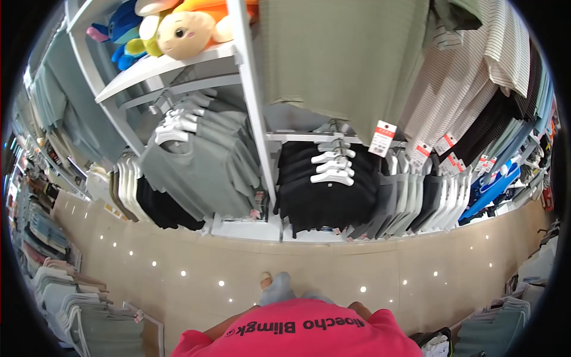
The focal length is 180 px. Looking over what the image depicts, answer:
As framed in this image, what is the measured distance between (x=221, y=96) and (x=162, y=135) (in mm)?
314

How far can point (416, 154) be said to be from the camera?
45.9cm

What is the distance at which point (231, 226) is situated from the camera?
1.435 metres

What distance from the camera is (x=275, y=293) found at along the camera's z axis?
0.631 metres

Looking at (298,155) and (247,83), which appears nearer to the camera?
(247,83)

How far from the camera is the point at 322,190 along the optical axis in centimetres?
79.9

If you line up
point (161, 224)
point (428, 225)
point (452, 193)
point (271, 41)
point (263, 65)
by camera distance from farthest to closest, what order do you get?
point (161, 224)
point (428, 225)
point (452, 193)
point (263, 65)
point (271, 41)

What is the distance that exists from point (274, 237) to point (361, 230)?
0.676m

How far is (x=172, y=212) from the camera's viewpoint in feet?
2.944

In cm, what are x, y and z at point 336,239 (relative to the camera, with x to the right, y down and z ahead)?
(37.1, 47.5, 127.2)

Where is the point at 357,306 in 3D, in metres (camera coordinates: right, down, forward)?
(0.294, 0.544, 0.571)

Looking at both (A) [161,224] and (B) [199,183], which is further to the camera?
(A) [161,224]

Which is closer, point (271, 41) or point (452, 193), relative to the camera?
point (271, 41)

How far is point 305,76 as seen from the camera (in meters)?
0.435

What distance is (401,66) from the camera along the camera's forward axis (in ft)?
0.819

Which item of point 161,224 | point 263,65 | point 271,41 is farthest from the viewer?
point 161,224

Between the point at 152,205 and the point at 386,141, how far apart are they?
43.65 inches

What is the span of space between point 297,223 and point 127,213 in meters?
1.269

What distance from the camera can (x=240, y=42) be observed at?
0.967 ft

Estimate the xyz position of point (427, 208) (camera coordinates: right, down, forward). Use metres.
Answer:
(0.701, 0.163, 0.706)

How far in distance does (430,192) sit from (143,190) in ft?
5.066

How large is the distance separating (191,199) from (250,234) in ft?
2.155

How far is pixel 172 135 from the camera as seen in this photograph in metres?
0.510
